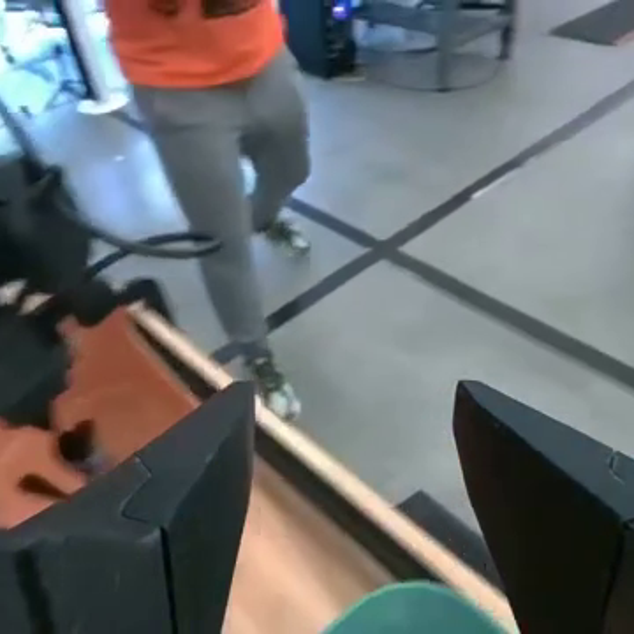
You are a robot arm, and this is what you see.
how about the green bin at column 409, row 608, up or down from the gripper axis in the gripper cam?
down
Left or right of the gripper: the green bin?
right
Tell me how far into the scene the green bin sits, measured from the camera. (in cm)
31.0 cm
